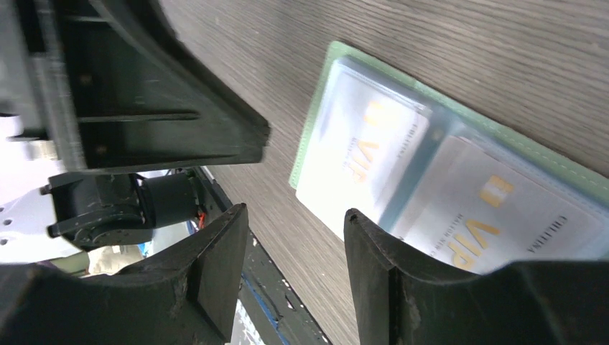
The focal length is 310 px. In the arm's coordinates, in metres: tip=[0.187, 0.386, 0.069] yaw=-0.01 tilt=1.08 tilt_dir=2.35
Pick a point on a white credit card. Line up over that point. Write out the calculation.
White credit card: pixel (493, 219)
Where the gripper would land: (354, 199)
Gap right in the image ≈ 0.070 m
Gap up in the image ≈ 0.008 m, after correcting for the viewing angle (in raw pixels, the point is below the landing spot)
Image right, in the arm's axes = (cos(yaw), sin(yaw)) = (cos(-0.01), sin(-0.01)) = (1.000, -0.010)
Image up, in the arm's axes = (-sin(yaw), cos(yaw)) = (0.010, 1.000)
Move = gap right × image right + gap up × image up = 0.070 × (1.000, -0.010) + 0.008 × (0.010, 1.000) = (0.070, 0.007) m
New position = tip + move = (0.187, 0.386) + (0.070, 0.007) = (0.257, 0.393) m
Distance to move = √(0.070² + 0.007²) = 0.070 m
Already lined up (within 0.02 m)? 0.070 ≥ 0.02, so no
